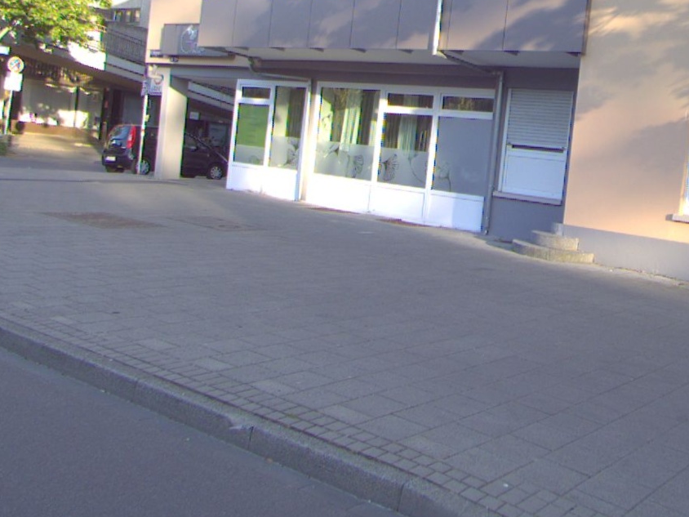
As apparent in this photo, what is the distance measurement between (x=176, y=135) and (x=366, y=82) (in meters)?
7.24

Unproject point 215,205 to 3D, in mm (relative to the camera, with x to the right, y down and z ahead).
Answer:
(-2379, -1000, 16279)

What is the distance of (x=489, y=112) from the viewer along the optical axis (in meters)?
17.3

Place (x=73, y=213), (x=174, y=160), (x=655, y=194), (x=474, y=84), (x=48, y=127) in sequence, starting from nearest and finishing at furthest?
1. (x=655, y=194)
2. (x=73, y=213)
3. (x=474, y=84)
4. (x=174, y=160)
5. (x=48, y=127)

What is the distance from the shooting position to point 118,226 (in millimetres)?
11959

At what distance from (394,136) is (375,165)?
2.46 ft

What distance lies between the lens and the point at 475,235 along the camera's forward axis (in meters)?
14.3

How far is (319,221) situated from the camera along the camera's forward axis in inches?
579

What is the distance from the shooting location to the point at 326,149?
17897mm

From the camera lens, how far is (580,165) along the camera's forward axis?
11551 mm

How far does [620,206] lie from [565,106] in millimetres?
2894

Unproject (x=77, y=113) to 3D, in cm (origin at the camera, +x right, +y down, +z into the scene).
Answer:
(-1561, -848, 5248)

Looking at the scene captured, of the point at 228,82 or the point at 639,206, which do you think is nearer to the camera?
the point at 639,206

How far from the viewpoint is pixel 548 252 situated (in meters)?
11.3

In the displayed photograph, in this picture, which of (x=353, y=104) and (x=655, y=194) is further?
(x=353, y=104)

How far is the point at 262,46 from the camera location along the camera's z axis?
16.5 meters

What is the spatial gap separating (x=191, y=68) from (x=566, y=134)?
11.3 m

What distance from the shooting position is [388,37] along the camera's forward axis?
1406cm

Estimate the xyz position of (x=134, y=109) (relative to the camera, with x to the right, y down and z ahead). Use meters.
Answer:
(-12.17, -8.60, 51.37)

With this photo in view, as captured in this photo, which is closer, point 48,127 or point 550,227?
point 550,227

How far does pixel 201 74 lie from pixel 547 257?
12.5 metres

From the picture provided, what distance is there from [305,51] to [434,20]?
3.72 m

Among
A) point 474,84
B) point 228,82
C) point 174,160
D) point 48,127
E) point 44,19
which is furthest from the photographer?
point 48,127
